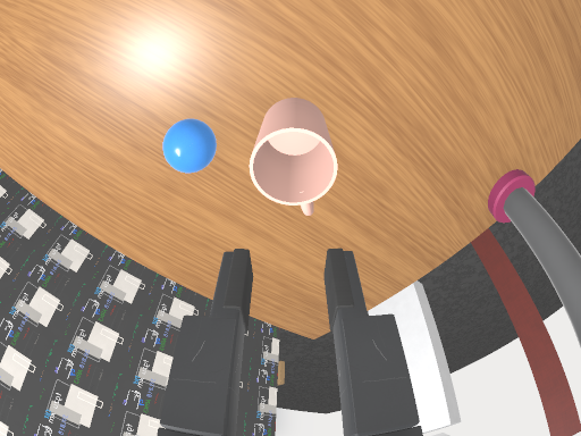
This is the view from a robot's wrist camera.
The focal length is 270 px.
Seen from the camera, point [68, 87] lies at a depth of 23cm.
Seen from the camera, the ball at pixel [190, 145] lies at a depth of 24cm.
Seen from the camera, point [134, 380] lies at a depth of 41cm.
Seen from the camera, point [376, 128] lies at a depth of 28cm.
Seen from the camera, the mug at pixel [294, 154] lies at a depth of 30cm.
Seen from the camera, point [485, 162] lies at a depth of 29cm.
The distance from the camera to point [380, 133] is 28cm.
